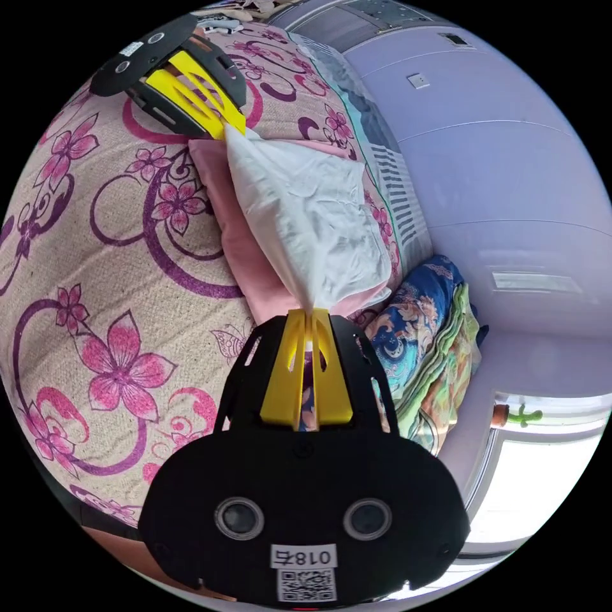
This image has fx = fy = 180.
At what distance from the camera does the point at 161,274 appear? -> Roughly 0.168 metres
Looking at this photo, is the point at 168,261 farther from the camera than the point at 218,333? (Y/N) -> N
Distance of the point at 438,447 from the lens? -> Roughly 0.361 metres
